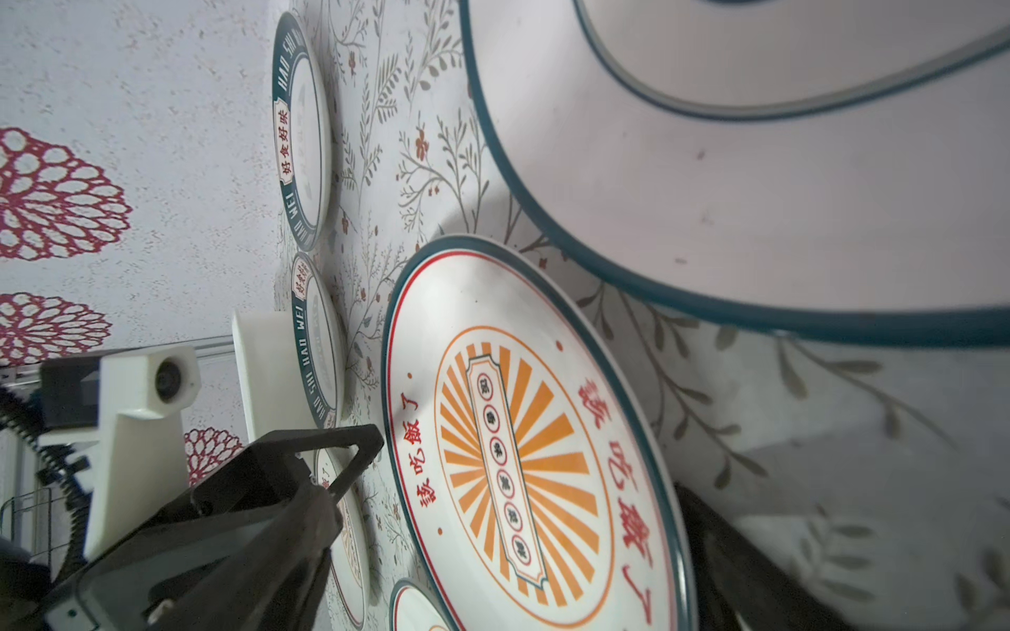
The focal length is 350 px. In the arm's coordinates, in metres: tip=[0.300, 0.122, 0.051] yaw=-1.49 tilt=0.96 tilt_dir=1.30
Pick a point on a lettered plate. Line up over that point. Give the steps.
Lettered plate: pixel (542, 509)
Going straight down, the gripper lands at: (575, 463)
Gap right in the image ~ -0.016 m
Gap up in the image ~ -0.025 m
Image right, in the arm's axes = (cos(yaw), sin(yaw)) = (cos(-1.49), sin(-1.49)) = (0.081, -0.997)
Image up, in the arm's axes = (-sin(yaw), cos(yaw)) = (0.997, 0.081)
Move = gap right * image right + gap up * image up = -0.016 * (0.081, -0.997) + (-0.025) * (0.997, 0.081) = (-0.026, 0.014) m
Target = tip + move = (0.300, 0.122) + (-0.026, 0.014) = (0.274, 0.136) m
Length of the move = sqrt((-0.026)**2 + 0.014**2) = 0.030 m
Already lined up (within 0.02 m)? 0.030 >= 0.02, so no
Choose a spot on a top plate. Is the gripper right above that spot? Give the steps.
Top plate: pixel (829, 226)
Going straight down, the gripper lands at: (575, 463)
Gap right in the image ~ 0.052 m
Gap up in the image ~ 0.069 m
Image right, in the arm's axes = (cos(yaw), sin(yaw)) = (cos(-1.49), sin(-1.49)) = (0.081, -0.997)
Image up, in the arm's axes = (-sin(yaw), cos(yaw)) = (0.997, 0.081)
Move = gap right * image right + gap up * image up = 0.052 * (0.081, -0.997) + 0.069 * (0.997, 0.081) = (0.073, -0.046) m
Target = tip + move = (0.300, 0.122) + (0.073, -0.046) = (0.373, 0.076) m
Length of the move = sqrt(0.073**2 + (-0.046)**2) = 0.086 m
Lined up (within 0.02 m)? 0.086 >= 0.02, so no
